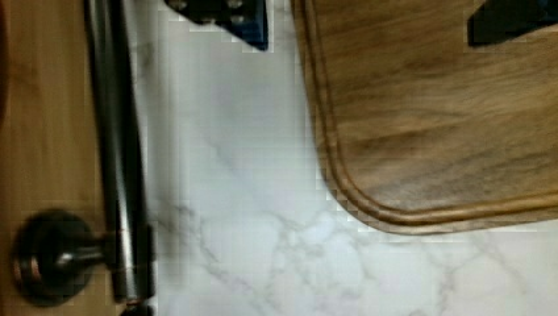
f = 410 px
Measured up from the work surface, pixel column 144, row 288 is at 0.087 meters.
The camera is 0.276 meters above the work surface.
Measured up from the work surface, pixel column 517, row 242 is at 0.000 meters.
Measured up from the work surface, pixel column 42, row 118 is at 0.082 meters.
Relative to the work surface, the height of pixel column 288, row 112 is 0.000 meters.
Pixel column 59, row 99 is 0.067 meters above the work surface.
